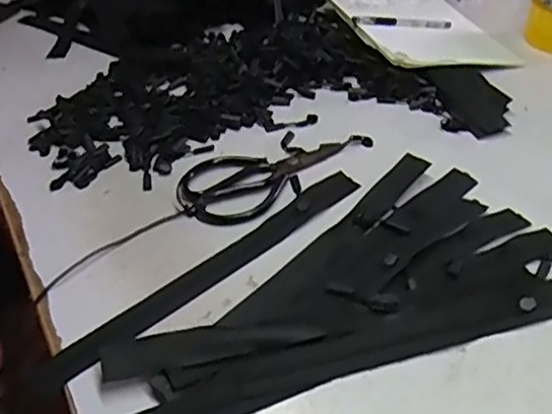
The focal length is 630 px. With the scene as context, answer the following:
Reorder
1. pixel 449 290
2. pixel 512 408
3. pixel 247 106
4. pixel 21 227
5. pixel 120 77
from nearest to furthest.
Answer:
pixel 512 408 → pixel 449 290 → pixel 21 227 → pixel 247 106 → pixel 120 77

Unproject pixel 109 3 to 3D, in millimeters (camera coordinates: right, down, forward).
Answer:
(-262, -319, 981)

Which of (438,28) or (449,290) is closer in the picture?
(449,290)

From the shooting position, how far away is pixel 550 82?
2.582 ft

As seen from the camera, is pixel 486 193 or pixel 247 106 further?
pixel 247 106

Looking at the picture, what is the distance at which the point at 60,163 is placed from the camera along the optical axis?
2.285 ft

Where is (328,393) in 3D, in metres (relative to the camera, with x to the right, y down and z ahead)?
(0.038, 0.135, 0.462)

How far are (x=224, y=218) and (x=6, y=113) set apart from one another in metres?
0.344

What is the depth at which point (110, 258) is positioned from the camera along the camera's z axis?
1.899ft

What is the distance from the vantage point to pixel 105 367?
47.2cm

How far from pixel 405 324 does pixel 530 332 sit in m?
0.095

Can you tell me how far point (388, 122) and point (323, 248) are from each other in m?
0.231

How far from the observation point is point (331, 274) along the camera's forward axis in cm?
53.9

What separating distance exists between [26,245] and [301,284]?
26.8 cm

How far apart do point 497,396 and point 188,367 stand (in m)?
0.225

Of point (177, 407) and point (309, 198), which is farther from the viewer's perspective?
point (309, 198)

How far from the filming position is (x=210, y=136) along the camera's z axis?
71.8cm

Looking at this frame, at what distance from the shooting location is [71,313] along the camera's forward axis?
525 millimetres

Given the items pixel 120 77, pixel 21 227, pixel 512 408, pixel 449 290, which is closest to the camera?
pixel 512 408

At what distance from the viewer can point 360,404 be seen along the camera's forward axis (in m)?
0.454

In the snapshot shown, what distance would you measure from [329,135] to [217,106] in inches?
5.51

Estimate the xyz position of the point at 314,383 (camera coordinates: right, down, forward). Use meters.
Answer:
(0.028, 0.130, 0.468)

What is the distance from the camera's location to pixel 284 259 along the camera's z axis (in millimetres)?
567
